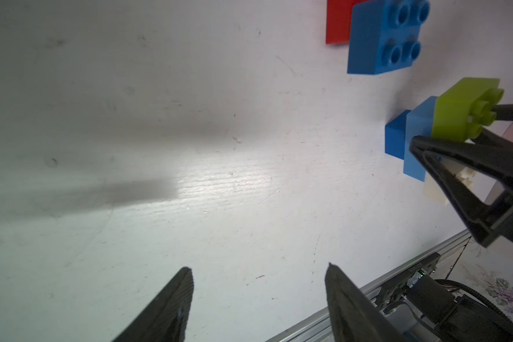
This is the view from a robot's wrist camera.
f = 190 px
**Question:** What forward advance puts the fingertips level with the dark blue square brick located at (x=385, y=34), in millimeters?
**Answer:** Approximately 51 mm

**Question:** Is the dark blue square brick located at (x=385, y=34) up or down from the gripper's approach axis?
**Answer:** Up

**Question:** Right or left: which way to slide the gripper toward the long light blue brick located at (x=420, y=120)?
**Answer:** Right

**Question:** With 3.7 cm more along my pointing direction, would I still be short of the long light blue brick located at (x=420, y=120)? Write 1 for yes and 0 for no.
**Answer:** 1

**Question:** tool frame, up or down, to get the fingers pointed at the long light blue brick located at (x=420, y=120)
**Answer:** Up

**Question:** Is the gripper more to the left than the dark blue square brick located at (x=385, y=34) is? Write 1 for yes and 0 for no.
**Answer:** 1

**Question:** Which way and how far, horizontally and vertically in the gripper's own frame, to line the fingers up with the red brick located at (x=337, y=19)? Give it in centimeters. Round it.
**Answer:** Right by 4 cm and up by 11 cm

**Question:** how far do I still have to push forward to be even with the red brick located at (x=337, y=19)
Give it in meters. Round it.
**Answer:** Approximately 0.07 m

